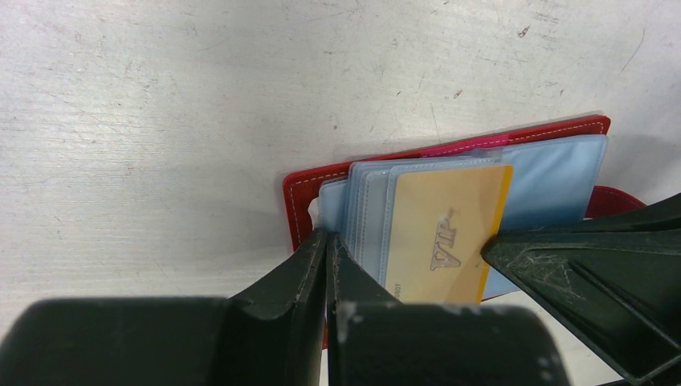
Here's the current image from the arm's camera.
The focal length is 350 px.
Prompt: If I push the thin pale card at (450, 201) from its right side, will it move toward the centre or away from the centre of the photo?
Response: Toward the centre.

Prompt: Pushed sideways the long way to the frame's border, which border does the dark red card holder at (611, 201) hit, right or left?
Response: Left.

